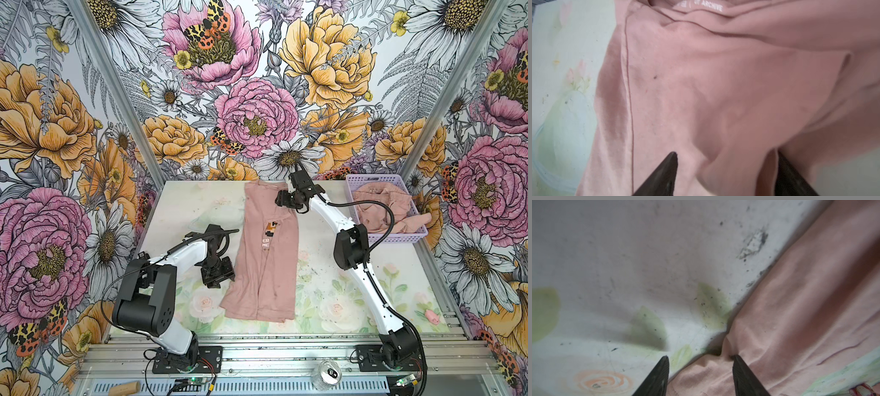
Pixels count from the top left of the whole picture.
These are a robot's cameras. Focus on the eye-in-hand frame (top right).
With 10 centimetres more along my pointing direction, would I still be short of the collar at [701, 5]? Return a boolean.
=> False
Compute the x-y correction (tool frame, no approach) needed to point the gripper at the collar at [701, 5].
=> Left by 2.0 centimetres, then up by 8.4 centimetres
